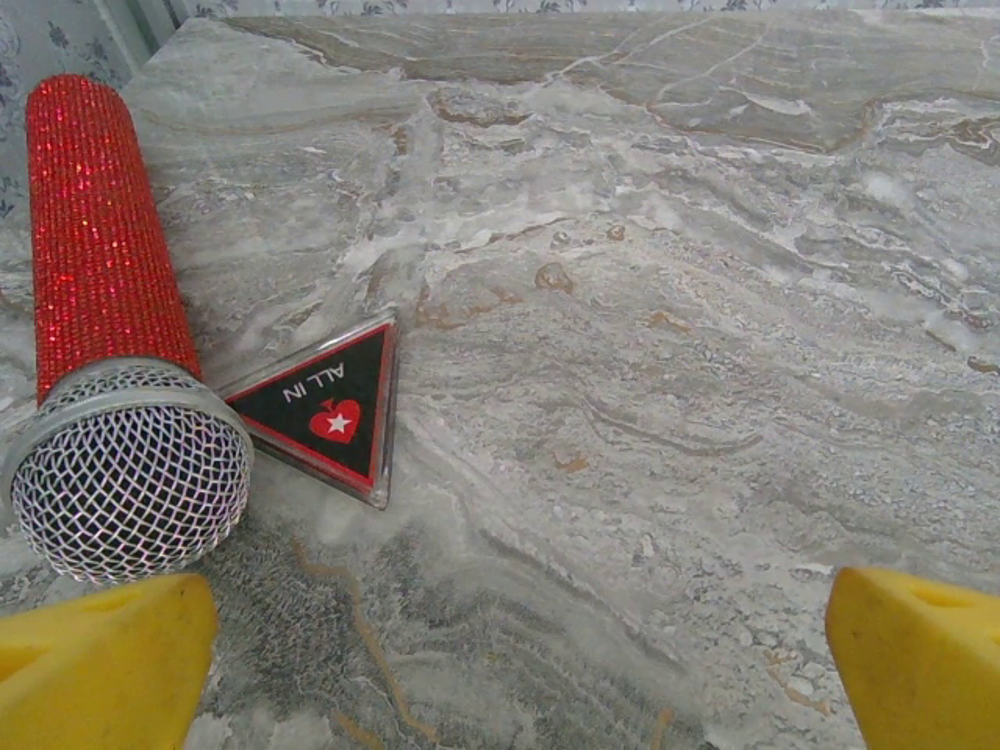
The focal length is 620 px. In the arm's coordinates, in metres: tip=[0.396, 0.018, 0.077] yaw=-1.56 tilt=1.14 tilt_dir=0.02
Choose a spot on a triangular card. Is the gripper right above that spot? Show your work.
Triangular card: pixel (328, 410)
Where the gripper would land: (524, 698)
Error right in the image ≈ -0.056 m
Error up in the image ≈ 0.076 m
Image right, in the arm's axes = (cos(yaw), sin(yaw)) = (cos(-1.56), sin(-1.56)) = (0.011, -1.000)
Image up, in the arm's axes = (-sin(yaw), cos(yaw)) = (1.000, 0.011)
Move = error right × image right + error up × image up = -0.056 × (0.011, -1.000) + 0.076 × (1.000, 0.011) = (0.075, 0.057) m
New position = tip + move = (0.396, 0.018) + (0.075, 0.057) = (0.471, 0.075) m
Distance to move = √(0.075² + 0.057²) = 0.094 m
Lined up (within 0.02 m)? 0.094 ≥ 0.02, so no
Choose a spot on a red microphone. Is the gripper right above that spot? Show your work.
Red microphone: pixel (100, 282)
Where the gripper would land: (524, 698)
Error right in the image ≈ -0.120 m
Error up in the image ≈ 0.100 m
Image right, in the arm's axes = (cos(yaw), sin(yaw)) = (cos(-1.56), sin(-1.56)) = (0.011, -1.000)
Image up, in the arm's axes = (-sin(yaw), cos(yaw)) = (1.000, 0.011)
Move = error right × image right + error up × image up = -0.120 × (0.011, -1.000) + 0.100 × (1.000, 0.011) = (0.099, 0.121) m
New position = tip + move = (0.396, 0.018) + (0.099, 0.121) = (0.495, 0.139) m
Distance to move = √(0.099² + 0.121²) = 0.156 m
Lined up (within 0.02 m)? 0.156 ≥ 0.02, so no
